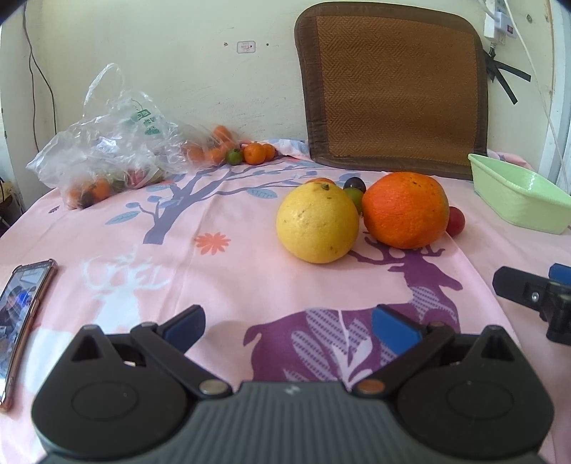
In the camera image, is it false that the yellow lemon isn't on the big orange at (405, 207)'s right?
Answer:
no
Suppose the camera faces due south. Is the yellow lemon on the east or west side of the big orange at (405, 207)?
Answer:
east
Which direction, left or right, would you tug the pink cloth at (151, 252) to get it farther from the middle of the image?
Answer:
left
